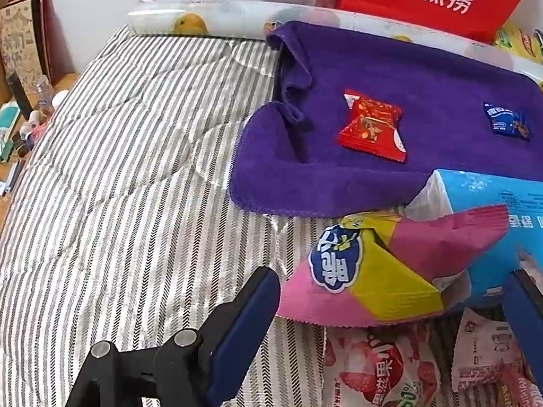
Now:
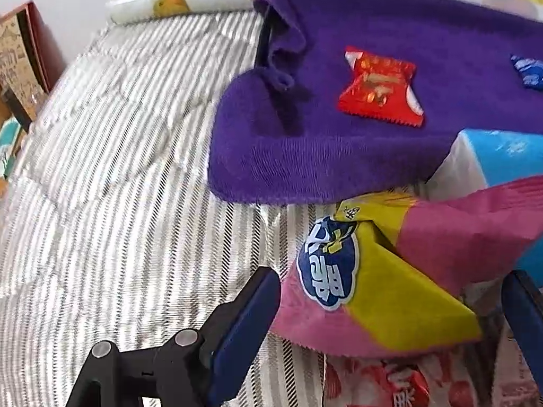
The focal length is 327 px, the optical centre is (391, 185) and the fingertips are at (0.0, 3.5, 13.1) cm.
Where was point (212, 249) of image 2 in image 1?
[230, 247]
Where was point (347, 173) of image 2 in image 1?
[344, 195]
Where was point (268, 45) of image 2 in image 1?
[281, 80]
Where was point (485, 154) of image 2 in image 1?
[453, 189]
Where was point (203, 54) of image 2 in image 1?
[220, 77]
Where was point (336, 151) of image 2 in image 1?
[337, 178]
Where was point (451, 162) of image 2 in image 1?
[426, 194]
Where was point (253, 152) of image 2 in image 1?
[272, 172]
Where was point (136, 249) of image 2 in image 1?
[161, 242]
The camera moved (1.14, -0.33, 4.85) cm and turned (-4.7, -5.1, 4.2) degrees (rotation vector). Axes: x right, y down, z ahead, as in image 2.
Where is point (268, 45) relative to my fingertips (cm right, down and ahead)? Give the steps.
Match in image 1: (281, 80)
Lens distortion: too large to triangulate
Estimated depth ≈ 20.5 cm
Right of the camera ≈ -8.8 cm
Down from the camera ≈ -9.9 cm
Offset = (right, down, depth) − fingertips = (-8.8, -9.9, 20.5) − (0.0, 3.5, 13.1) = (-8.8, -13.4, 7.4) cm
Between the fingers? no
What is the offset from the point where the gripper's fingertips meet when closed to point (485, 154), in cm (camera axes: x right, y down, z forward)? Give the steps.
Match in image 1: (453, 189)
Lens distortion: small
Without the rotation = (453, 189) rotated by (4.7, 5.1, -4.2) degrees = (483, 156)
Shift in x = 483 − 485 = -2 px, too small to triangulate
Estimated depth ≈ 15.0 cm
Right of the camera ≈ 4.5 cm
Down from the camera ≈ -1.5 cm
Offset = (right, down, depth) − fingertips = (4.5, -1.5, 15.0) − (0.0, 3.5, 13.1) = (4.5, -5.0, 1.9) cm
Between the fingers? no
